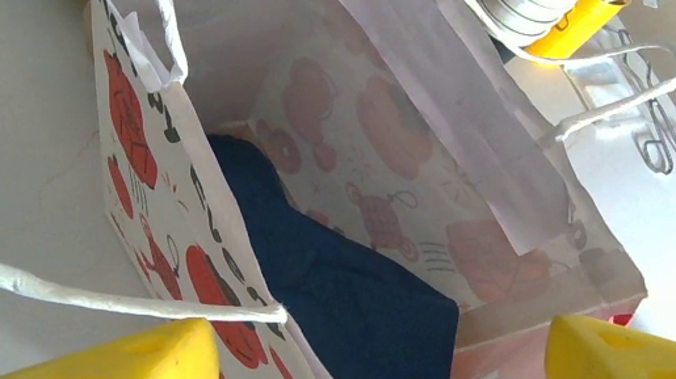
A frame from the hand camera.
Operator: In this wrist-cam shot, is the dark blue napkin @ <332, 283> right of the fingers? Answer in JSON.
Robot: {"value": false}
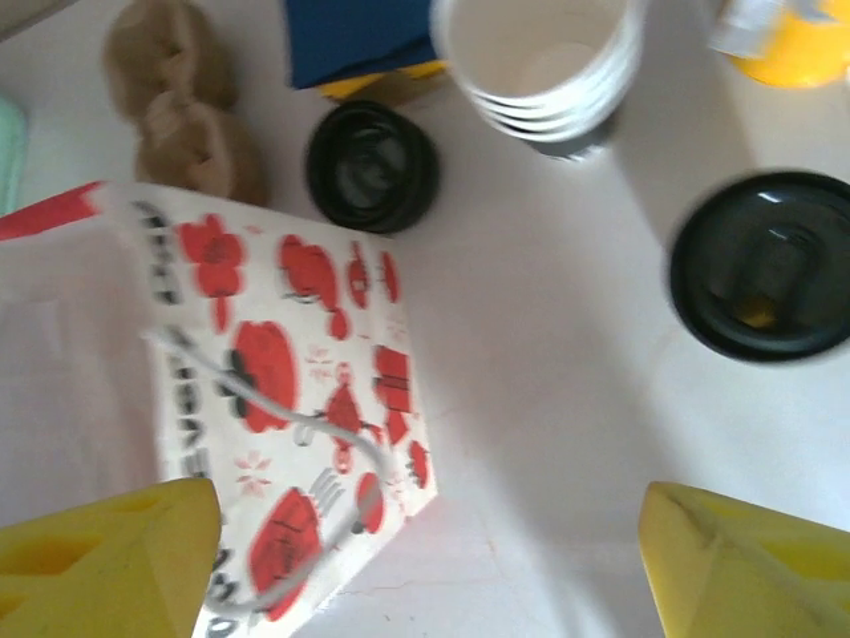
Operator: In this wrist-cam shot, is the loose black lid @ <371, 166> right of the fingers? Answer in JSON.
Robot: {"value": false}
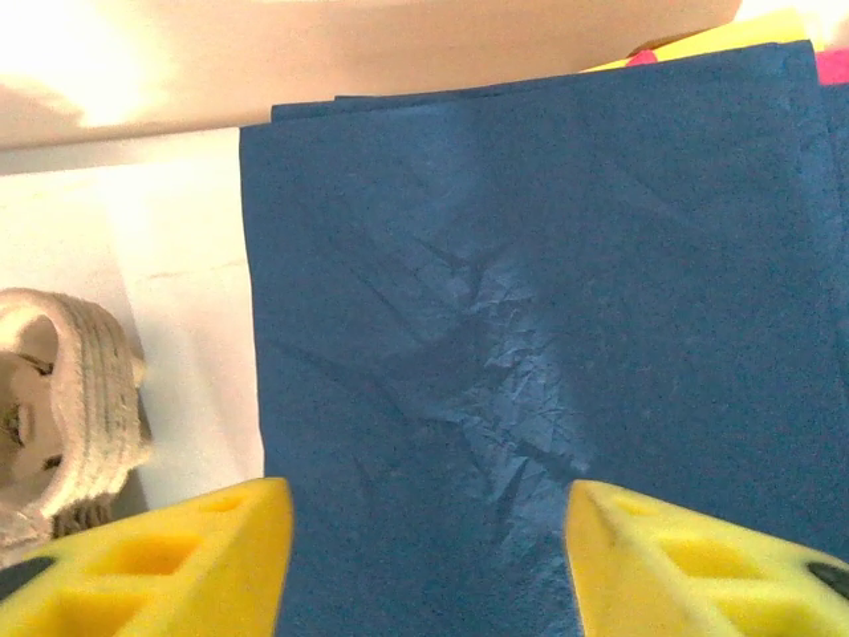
Operator: In this wrist-cam shot, is the blue napkins @ <531, 305> right of the fingers? Answer in JSON.
Robot: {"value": true}
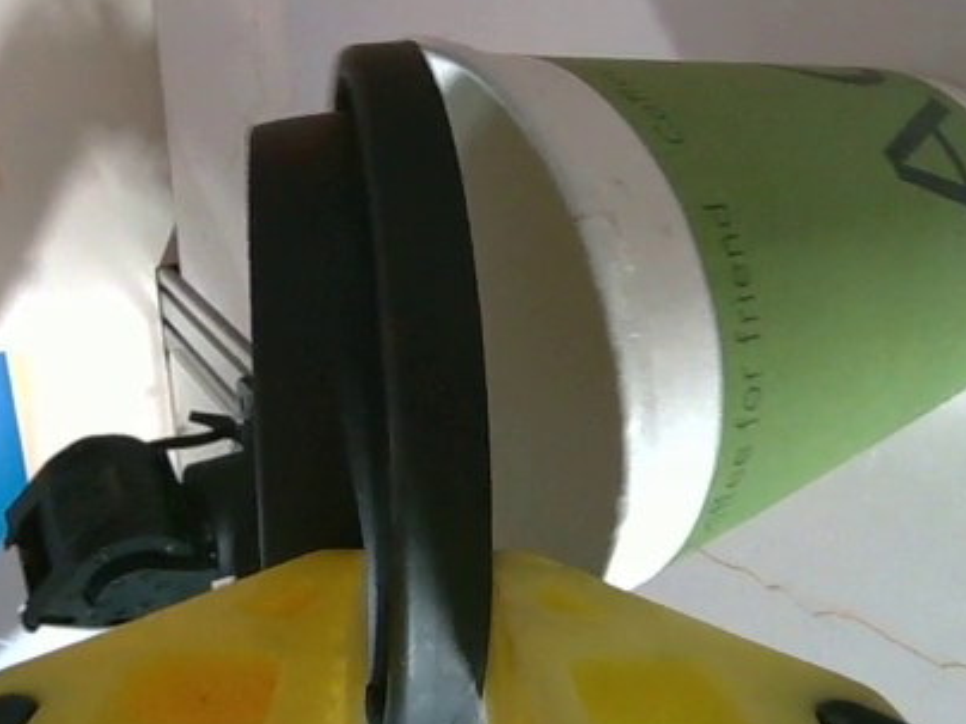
Operator: In this wrist-cam shot, is the takeout coffee @ <775, 285> right of the fingers? Answer in JSON.
Robot: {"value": true}
